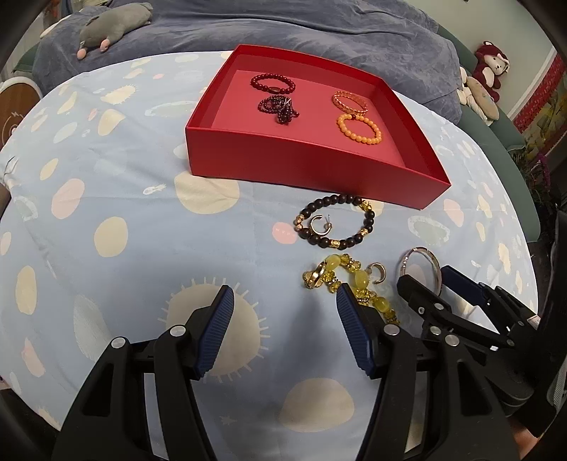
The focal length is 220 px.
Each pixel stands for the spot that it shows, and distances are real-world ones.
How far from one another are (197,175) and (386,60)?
41.80 inches

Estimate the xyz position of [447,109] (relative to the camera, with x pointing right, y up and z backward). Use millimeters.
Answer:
(870, 648, -783)

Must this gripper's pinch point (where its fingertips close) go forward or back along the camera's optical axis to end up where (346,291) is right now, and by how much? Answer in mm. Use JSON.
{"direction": "back", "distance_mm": 22}

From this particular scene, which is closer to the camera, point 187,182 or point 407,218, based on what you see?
point 187,182

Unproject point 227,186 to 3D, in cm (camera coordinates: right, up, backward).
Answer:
(-4.5, 3.6, -17.0)

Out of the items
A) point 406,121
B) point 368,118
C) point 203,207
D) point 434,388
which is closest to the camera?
point 434,388

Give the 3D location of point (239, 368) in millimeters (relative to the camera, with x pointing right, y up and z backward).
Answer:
(-28, -86, -114)

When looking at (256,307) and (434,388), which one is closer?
(434,388)

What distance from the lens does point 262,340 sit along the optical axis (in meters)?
0.13

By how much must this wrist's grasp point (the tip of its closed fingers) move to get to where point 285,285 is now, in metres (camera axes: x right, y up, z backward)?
(0.001, -0.003, -0.015)

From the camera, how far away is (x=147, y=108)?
199 millimetres

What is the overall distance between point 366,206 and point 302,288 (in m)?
0.10

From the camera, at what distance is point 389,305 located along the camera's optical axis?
0.502ft

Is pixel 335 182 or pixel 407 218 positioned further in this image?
pixel 407 218

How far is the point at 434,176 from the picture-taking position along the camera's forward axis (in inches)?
7.53

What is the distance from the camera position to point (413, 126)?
221mm

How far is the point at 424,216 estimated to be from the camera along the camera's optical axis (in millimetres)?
210

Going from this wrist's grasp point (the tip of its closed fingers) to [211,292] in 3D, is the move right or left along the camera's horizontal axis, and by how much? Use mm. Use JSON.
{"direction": "left", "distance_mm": 47}

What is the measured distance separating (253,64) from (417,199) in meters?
0.30

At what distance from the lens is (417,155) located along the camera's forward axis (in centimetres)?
21.7

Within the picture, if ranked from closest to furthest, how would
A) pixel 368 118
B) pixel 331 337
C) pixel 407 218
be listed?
pixel 331 337
pixel 407 218
pixel 368 118

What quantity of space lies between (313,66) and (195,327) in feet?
1.20

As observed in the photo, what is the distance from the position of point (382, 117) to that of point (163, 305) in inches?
14.34

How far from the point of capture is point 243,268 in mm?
144

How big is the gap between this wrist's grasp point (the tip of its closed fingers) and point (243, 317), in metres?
0.03

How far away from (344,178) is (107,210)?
20.0 centimetres

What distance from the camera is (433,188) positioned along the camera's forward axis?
0.18 metres
